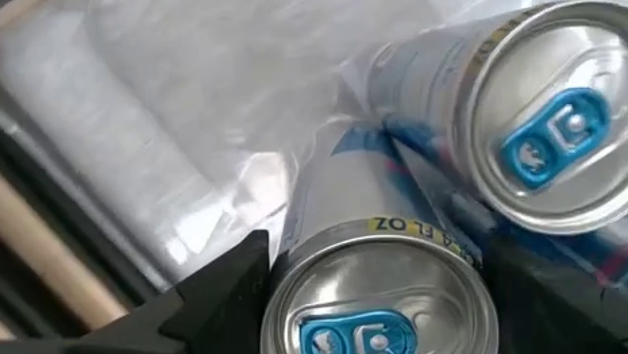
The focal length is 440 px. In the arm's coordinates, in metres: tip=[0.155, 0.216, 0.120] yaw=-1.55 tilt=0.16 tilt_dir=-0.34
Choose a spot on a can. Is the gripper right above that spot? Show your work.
Can: pixel (378, 337)
Going straight down, the gripper lands at: (381, 255)
Offset right in the image ~ -0.002 m
Offset up in the image ~ -0.012 m
Image right, in the arm's axes = (cos(yaw), sin(yaw)) = (cos(-1.55), sin(-1.55)) = (0.021, -1.000)
Image up, in the arm's axes = (-sin(yaw), cos(yaw)) = (1.000, 0.021)
Move = offset right * image right + offset up * image up = -0.002 * (0.021, -1.000) + (-0.012) * (1.000, 0.021) = (-0.012, 0.002) m
New position = tip + move = (0.155, 0.216) + (-0.012, 0.002) = (0.143, 0.218) m
Distance to move = sqrt((-0.012)**2 + 0.002**2) = 0.012 m
Lined up (within 0.02 m)? 0.012 < 0.02, so yes
